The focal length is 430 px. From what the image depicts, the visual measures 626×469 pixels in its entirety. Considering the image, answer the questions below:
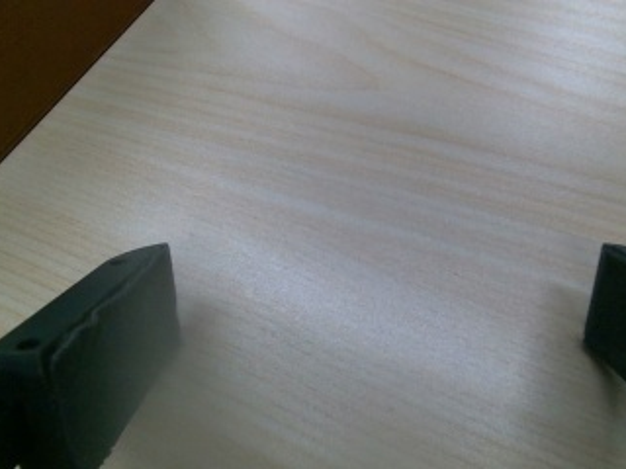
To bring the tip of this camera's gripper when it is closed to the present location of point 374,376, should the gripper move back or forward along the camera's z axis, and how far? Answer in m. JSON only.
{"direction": "back", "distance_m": 0.018}

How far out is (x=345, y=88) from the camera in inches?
5.15

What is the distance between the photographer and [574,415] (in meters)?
0.09

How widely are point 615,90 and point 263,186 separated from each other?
0.11m

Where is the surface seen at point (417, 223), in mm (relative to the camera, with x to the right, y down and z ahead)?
(27, -3, 109)

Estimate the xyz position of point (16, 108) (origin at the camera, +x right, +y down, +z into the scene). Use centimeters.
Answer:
(-8.3, -3.6, 12.5)

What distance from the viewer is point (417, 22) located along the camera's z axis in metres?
0.14

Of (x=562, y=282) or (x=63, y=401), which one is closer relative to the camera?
(x=63, y=401)

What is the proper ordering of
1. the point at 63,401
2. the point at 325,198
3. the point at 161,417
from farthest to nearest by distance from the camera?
the point at 325,198 → the point at 161,417 → the point at 63,401

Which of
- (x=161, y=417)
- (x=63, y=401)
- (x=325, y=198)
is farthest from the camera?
(x=325, y=198)

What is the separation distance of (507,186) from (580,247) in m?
0.02

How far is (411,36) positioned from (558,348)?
0.347ft

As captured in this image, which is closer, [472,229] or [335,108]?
[472,229]

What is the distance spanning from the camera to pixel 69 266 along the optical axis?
111 millimetres

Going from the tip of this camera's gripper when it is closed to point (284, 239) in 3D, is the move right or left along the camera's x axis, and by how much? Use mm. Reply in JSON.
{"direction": "left", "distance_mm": 24}

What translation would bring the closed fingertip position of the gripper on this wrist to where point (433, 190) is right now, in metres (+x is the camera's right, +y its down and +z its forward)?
(0.016, -0.018, 0.002)

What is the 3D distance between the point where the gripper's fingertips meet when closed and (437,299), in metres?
0.02

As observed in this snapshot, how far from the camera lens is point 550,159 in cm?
11.5

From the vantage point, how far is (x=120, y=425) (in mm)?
67

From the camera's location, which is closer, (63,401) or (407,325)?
(63,401)

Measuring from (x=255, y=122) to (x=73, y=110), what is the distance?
0.185 feet

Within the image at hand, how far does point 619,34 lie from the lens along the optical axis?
133 millimetres

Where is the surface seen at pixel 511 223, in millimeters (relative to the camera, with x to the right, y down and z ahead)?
(52, -3, 107)

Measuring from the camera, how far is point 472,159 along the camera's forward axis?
117mm

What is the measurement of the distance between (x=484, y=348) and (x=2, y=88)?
0.462 ft

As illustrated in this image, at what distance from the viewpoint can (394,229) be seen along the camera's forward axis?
0.11 m

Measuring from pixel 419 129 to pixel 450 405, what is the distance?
0.246 ft
